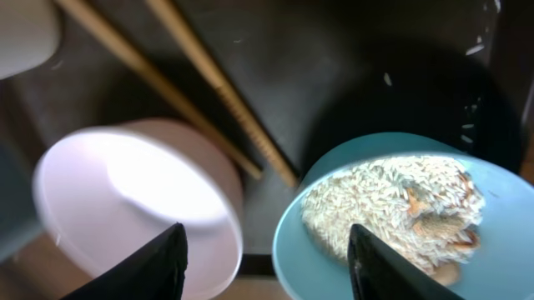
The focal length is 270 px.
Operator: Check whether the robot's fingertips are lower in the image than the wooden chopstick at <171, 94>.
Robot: Yep
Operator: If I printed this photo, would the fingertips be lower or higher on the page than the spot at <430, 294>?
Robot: Higher
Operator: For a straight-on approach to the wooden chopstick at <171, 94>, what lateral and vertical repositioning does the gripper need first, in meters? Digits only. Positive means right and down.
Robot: -0.054, -0.035
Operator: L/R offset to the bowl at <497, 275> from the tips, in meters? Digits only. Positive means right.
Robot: 0.120
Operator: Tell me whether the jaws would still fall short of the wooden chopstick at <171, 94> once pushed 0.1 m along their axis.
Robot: Nope
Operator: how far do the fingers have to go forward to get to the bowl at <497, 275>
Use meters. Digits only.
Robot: 0.028
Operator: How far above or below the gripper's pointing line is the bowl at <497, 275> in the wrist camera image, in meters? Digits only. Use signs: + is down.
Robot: 0.046
